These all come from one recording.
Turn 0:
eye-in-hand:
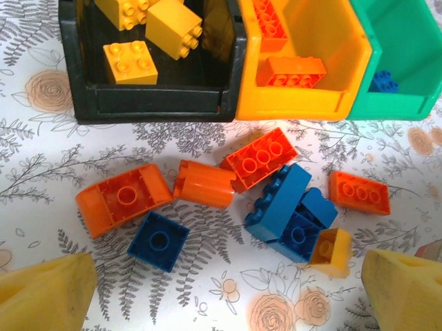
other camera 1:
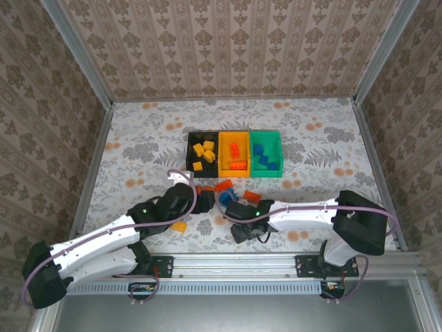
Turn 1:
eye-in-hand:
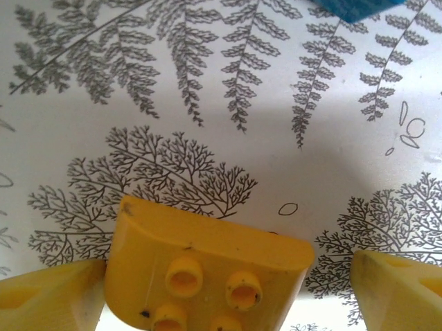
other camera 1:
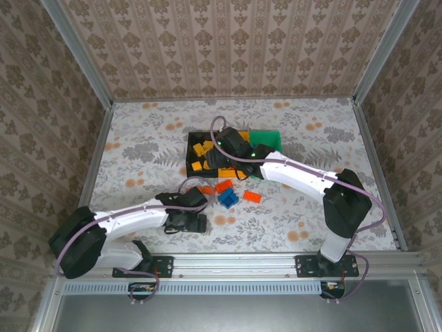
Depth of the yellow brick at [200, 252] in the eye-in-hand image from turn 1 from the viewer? About 2.8 in.
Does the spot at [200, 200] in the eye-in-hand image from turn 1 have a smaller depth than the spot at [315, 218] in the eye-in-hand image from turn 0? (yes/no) Yes.
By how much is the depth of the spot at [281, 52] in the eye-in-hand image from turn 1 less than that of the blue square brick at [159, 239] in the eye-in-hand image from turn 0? 4.4 in.
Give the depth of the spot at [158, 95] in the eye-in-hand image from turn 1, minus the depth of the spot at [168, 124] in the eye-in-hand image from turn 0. -6.4 in.
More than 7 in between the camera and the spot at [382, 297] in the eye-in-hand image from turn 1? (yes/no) No.
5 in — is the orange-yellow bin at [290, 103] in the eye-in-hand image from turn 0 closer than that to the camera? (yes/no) No.
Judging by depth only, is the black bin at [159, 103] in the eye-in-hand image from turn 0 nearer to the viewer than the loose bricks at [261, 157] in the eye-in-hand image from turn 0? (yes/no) Yes.
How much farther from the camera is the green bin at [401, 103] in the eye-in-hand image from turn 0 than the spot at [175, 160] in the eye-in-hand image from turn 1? 8.0 in.
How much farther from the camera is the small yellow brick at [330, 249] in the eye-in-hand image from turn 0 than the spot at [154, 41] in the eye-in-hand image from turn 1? 5.7 in.
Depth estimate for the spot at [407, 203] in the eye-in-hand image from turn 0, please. About 11.6 in.
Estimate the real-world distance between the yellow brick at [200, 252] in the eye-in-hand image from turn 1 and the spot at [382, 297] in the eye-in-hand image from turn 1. About 2.1 in.
